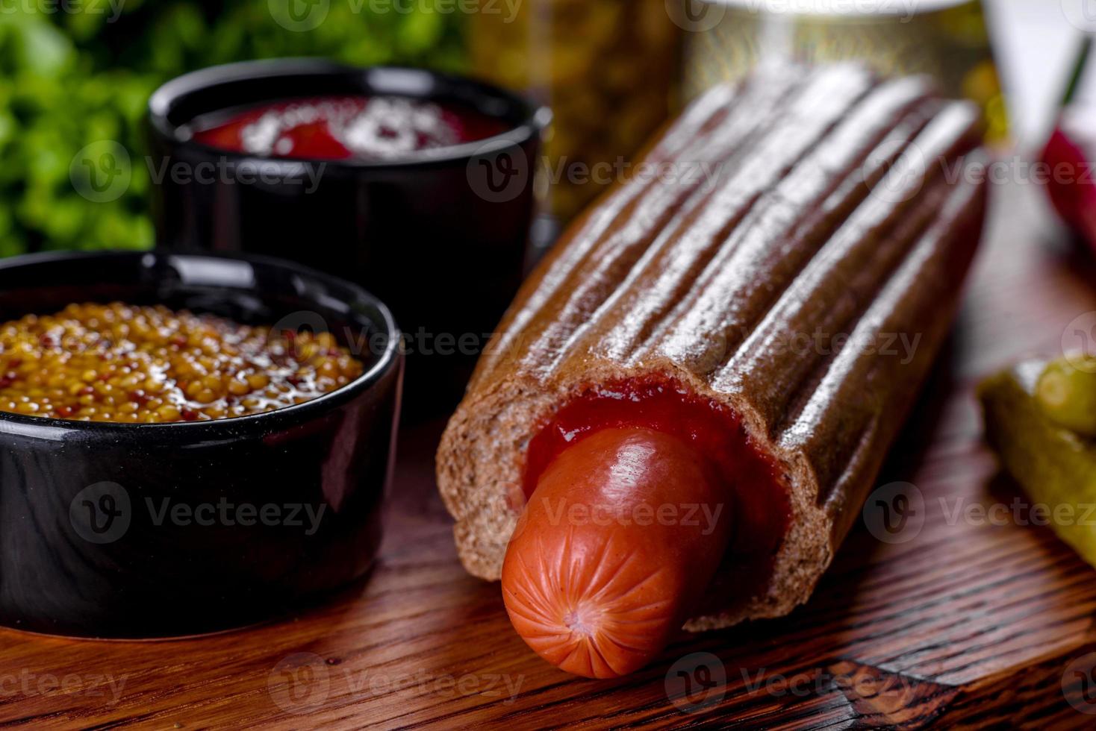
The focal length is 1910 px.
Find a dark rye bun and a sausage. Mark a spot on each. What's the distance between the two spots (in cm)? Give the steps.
Dark rye bun: at (744, 301), depth ≈ 30.3 cm
Sausage: at (616, 550), depth ≈ 26.6 cm
Difference in the image plane ≈ 4.2 cm
Depth difference = 30.3 − 26.6 = 3.7 cm
Distance = √(difference in the image plane² + depth difference²) = √(4.2² + 3.7²) = 5.6 cm
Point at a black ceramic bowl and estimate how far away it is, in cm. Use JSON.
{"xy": [363, 207], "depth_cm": 32.9}
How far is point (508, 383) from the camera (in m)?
0.290
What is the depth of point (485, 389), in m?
0.291
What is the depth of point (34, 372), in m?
0.288
